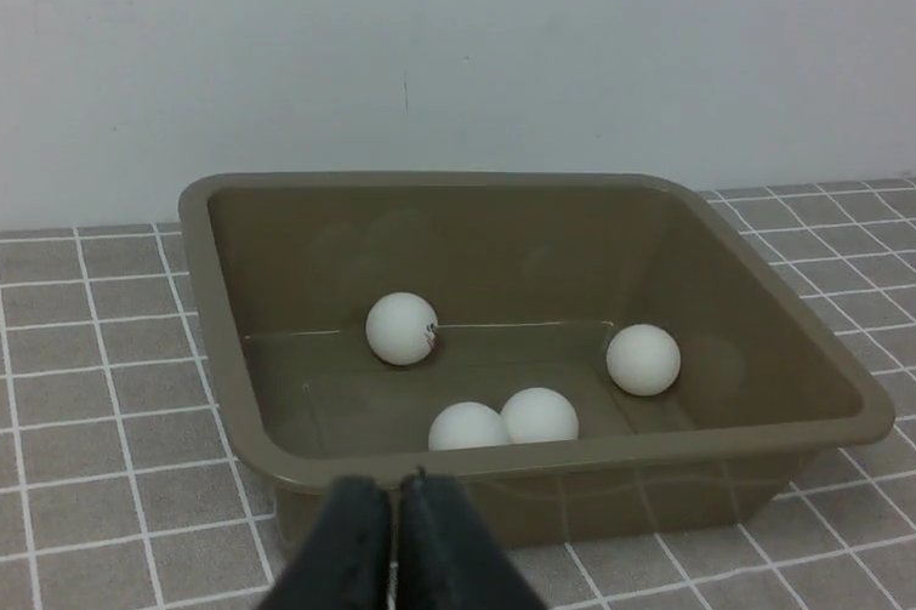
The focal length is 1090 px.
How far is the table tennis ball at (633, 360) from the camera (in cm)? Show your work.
Physical span ≈ 3.9 cm
Opposite edges: (607, 360), (680, 360)
Span in pixels = 680 − 607 = 73 px
Depth = focal length × physical span ÷ span in pixels = 1090 × 3.9 ÷ 73 = 58.2 cm
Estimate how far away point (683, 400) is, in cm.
60.6
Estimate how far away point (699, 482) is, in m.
0.49
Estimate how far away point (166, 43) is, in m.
0.62
